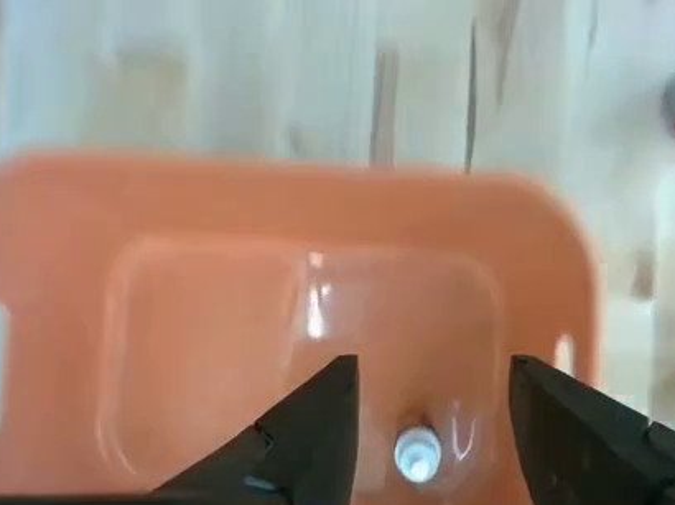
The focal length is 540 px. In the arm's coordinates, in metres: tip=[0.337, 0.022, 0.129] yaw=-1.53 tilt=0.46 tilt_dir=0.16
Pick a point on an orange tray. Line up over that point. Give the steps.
Orange tray: pixel (172, 280)
Where the gripper would land: (435, 365)
Error right in the image ≈ -0.118 m
Error up in the image ≈ 0.038 m
Image right, in the arm's axes = (cos(yaw), sin(yaw)) = (cos(-1.53), sin(-1.53)) = (0.041, -0.999)
Image up, in the arm's axes = (-sin(yaw), cos(yaw)) = (0.999, 0.041)
Move = error right · image right + error up · image up = -0.118 · (0.041, -0.999) + 0.038 · (0.999, 0.041) = (0.033, 0.119) m
Goal = tip + move = (0.337, 0.022) + (0.033, 0.119) = (0.370, 0.141) m
Distance to move = √(0.033² + 0.119²) = 0.123 m
Lined up before moving (within 0.02 m)? 0.123 ≥ 0.02, so no
